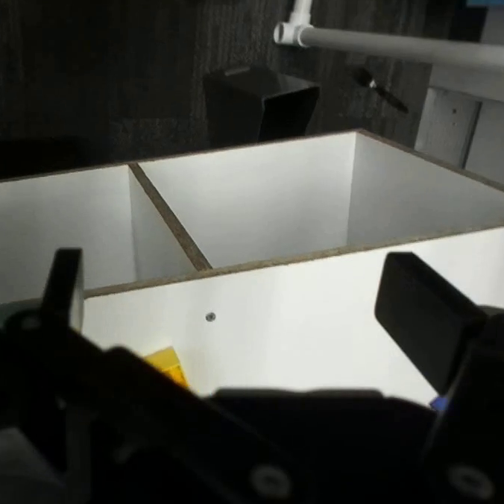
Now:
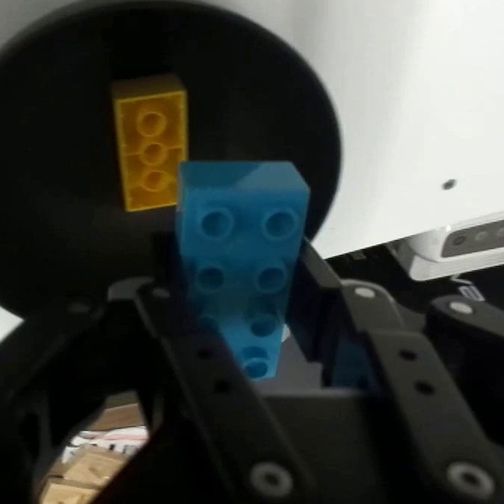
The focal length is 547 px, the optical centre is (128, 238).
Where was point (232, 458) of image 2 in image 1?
on the gripper
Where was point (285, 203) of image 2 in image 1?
moved
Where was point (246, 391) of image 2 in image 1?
on the gripper
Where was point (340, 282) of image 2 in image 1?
on the gripper
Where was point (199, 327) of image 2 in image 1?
on the gripper
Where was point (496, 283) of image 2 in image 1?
out of view
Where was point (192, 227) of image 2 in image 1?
moved
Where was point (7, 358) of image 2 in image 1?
on the gripper
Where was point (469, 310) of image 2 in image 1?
on the gripper
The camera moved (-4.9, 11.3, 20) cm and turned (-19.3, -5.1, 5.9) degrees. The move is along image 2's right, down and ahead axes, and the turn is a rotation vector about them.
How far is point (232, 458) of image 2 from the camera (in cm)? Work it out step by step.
In image 1: it moves with the camera, so can't triangulate
Depth ≈ 7.0 cm
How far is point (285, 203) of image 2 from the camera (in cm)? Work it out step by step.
In image 1: it moved, so can't triangulate
Depth ≈ 14.1 cm
